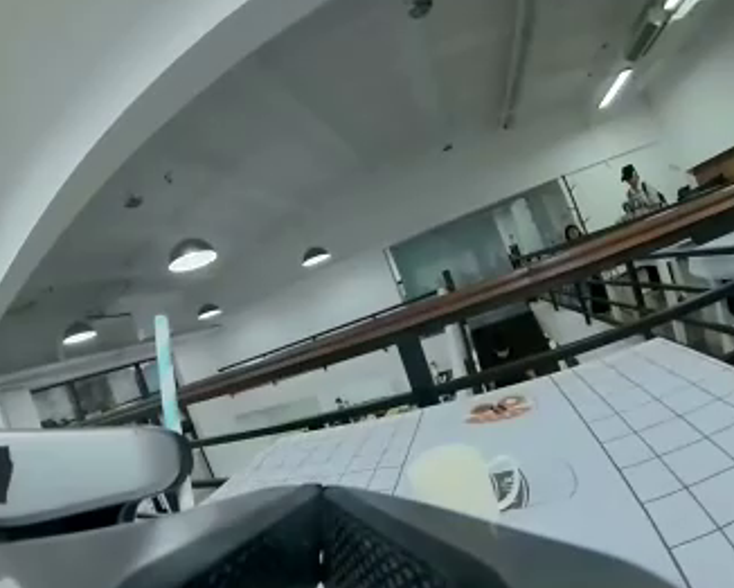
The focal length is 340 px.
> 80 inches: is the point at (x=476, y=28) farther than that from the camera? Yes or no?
yes
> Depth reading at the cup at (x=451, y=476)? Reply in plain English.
Its depth is about 12.5 inches.
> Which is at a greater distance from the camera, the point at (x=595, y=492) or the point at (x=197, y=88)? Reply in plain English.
The point at (x=197, y=88) is the farther one.
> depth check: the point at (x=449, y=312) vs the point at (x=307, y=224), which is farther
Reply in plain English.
I think the point at (x=307, y=224).
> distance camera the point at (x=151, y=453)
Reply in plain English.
3.5 inches from the camera.
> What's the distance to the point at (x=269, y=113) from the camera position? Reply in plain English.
It's 117.3 inches away.
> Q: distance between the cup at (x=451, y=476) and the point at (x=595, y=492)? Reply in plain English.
~6.4 inches
